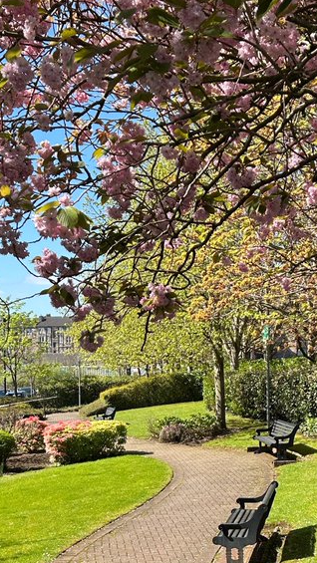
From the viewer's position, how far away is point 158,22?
3288mm

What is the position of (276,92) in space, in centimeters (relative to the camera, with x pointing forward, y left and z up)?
(465, -65, 102)

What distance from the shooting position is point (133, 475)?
59.4 feet

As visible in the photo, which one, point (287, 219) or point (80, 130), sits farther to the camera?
point (287, 219)

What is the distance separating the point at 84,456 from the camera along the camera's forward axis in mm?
21611

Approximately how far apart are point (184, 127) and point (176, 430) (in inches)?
799

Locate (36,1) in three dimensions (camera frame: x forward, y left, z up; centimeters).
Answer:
(423, 60, 136)

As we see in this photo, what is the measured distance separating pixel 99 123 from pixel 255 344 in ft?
74.5

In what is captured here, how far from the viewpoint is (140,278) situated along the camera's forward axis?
5509 mm

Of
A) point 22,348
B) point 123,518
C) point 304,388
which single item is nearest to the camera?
point 123,518

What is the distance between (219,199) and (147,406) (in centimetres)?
3338

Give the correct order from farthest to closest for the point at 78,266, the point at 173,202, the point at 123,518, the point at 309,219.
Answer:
the point at 123,518 > the point at 309,219 > the point at 173,202 > the point at 78,266

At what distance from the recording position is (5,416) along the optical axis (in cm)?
2654

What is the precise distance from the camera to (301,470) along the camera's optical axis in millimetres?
16213

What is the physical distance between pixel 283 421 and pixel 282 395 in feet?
7.85

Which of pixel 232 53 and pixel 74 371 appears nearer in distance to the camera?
pixel 232 53

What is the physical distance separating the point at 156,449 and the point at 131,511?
849cm

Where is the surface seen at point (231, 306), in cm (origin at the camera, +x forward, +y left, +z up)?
(1924, -174, -61)

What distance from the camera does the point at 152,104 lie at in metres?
4.46

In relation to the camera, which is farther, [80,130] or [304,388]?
[304,388]

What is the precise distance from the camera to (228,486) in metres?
16.0

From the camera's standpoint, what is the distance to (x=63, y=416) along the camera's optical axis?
121ft

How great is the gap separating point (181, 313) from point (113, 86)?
732 inches
